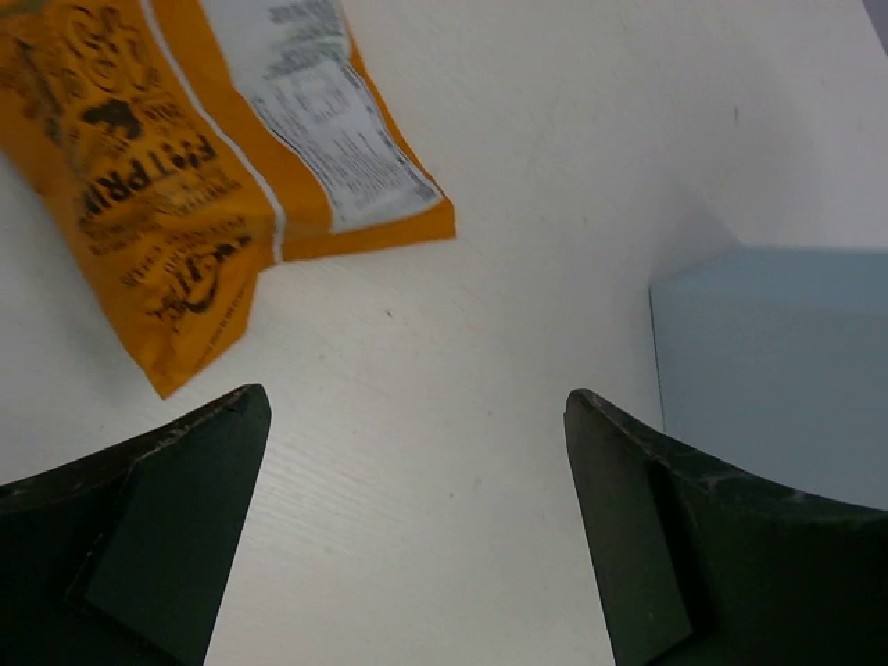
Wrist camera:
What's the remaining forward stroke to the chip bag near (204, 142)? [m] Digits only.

0.096

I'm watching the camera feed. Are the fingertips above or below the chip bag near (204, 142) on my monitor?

below

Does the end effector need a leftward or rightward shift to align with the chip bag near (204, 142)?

left

